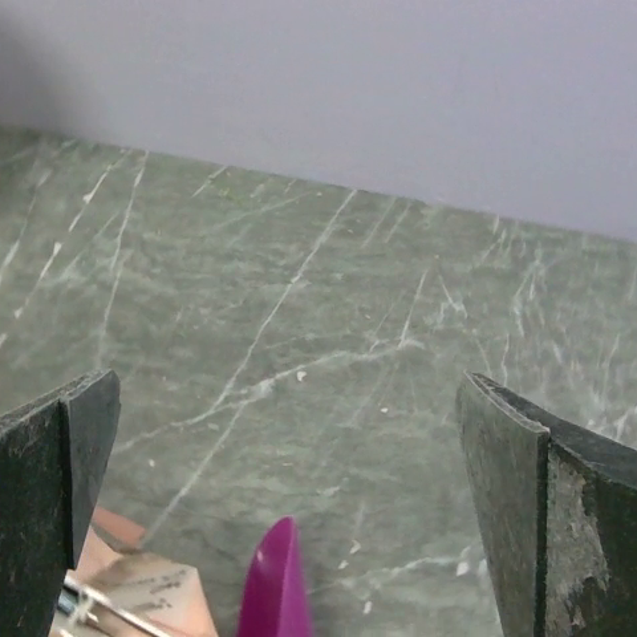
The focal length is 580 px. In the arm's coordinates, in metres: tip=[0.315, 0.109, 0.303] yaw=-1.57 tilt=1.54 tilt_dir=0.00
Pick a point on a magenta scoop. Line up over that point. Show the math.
Magenta scoop: pixel (272, 607)
Going straight down, the gripper lands at: (261, 609)
Offset right in the image ≈ 0.007 m
Offset up in the image ≈ -0.002 m
Image right, in the arm's axes = (cos(yaw), sin(yaw)) = (cos(-1.57), sin(-1.57)) = (0.001, -1.000)
Image up, in the arm's axes = (-sin(yaw), cos(yaw)) = (1.000, 0.001)
Move = offset right × image right + offset up × image up = 0.007 × (0.001, -1.000) + (-0.002) × (1.000, 0.001) = (-0.002, -0.007) m
Target = tip + move = (0.315, 0.109) + (-0.002, -0.007) = (0.313, 0.102) m
Distance to move = √((-0.002)² + (-0.007)²) = 0.007 m
Already lined up (within 0.02 m)? 0.007 < 0.02, so yes
